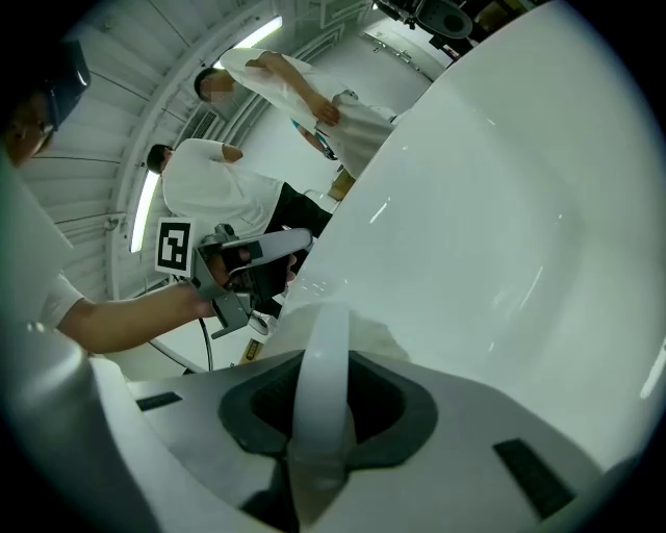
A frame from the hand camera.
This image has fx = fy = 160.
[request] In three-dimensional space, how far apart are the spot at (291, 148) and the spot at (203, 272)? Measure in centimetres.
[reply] About 301.0 centimetres, straight-line.
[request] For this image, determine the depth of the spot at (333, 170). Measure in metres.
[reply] Estimated at 2.412 metres.
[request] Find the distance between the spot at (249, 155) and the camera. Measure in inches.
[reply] That's 86.0 inches.
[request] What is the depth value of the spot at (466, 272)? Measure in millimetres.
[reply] It's roughly 256 millimetres from the lens.
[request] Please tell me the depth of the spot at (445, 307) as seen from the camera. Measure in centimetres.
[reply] Roughly 26.6 centimetres.
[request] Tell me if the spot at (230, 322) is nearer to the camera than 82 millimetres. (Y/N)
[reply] N.
